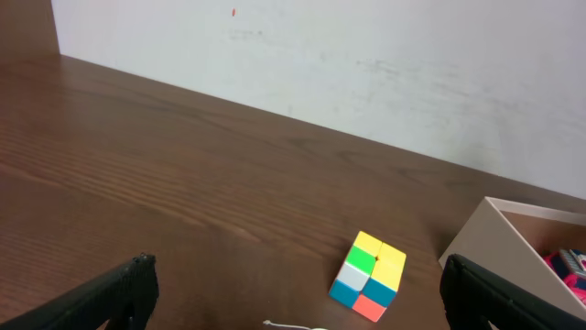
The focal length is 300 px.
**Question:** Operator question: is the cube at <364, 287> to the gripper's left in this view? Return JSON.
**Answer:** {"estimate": false}

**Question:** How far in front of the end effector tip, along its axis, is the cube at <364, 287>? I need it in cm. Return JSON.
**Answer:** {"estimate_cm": 11.6}

